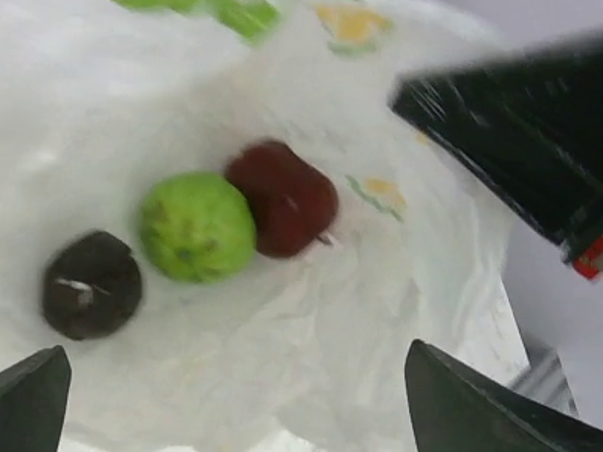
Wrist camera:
> Compared with the black fruit at [92, 284], does the dark red fruit at [281, 197] have more room between it and the photo's top edge?
no
> Suppose a calibration error shifted a marker from the green fruit at [197, 226] to the black fruit at [92, 284]. In which direction is the shift, left or right?
left
> Assuming the lens faces south, is the black fruit at [92, 284] west or east of the green fruit at [197, 226]?
east
